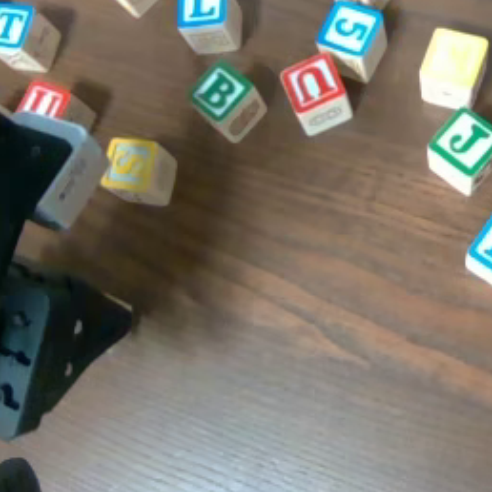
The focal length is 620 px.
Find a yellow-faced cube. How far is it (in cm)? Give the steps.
Location: (452, 65)
Opposite edges: (444, 105), (462, 33)
Size in pixels = √((462 − 444)² + (105 − 33)²) = 74 px
Real size ≈ 3.9 cm
Depth = focal length × real size ÷ size in pixels = 620 × 3.9 ÷ 74 = 32.7 cm
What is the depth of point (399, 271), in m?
0.346
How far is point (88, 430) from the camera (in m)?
0.358
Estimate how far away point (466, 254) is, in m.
0.342
